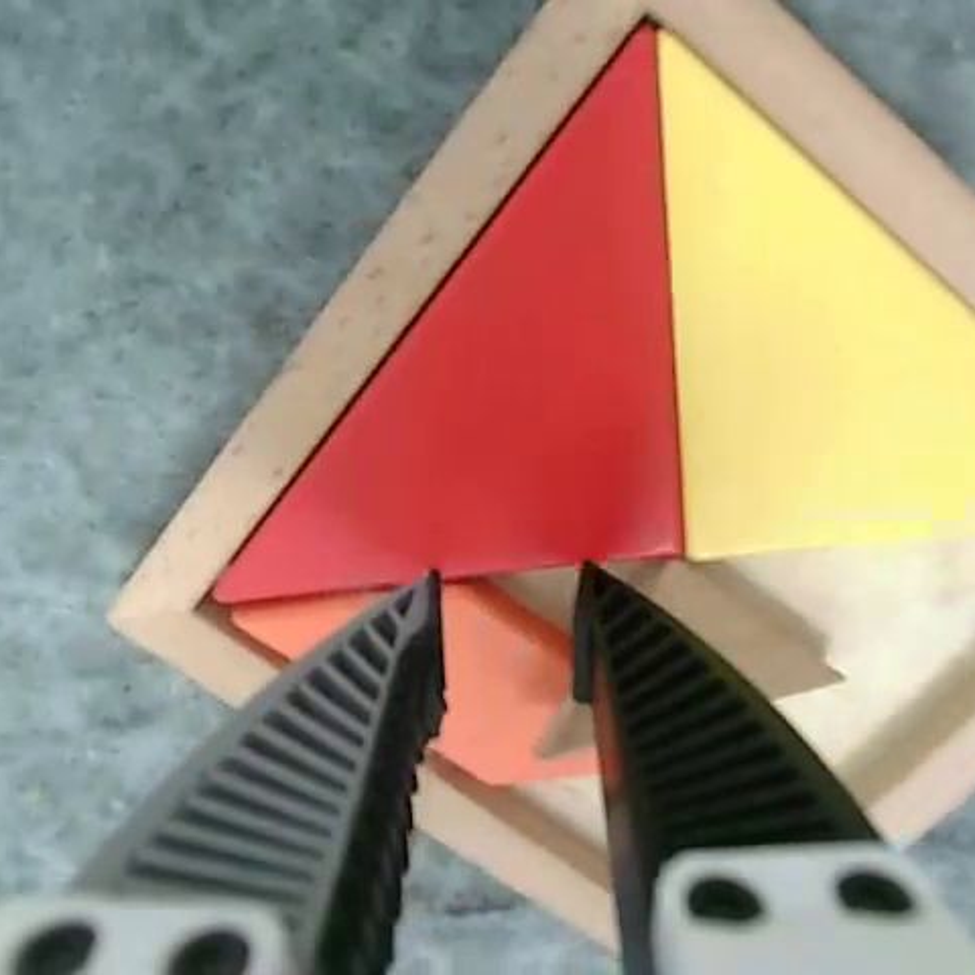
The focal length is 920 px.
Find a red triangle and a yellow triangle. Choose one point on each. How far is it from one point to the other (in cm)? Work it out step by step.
Red triangle: pixel (508, 445), depth ≈ 12.5 cm
Yellow triangle: pixel (856, 411), depth ≈ 12.3 cm
Offset in the image plane ≈ 4.7 cm
Depth offset = 12.5 - 12.3 = 0.2 cm
Total distance = √(offset in the image plane² + depth offset²) = √(4.7² + 0.2²) = 4.7 cm
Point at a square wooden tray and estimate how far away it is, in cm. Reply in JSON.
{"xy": [963, 644], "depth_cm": 14.0}
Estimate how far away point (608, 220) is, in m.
0.115
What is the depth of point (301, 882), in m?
0.078
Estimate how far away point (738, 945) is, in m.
0.068
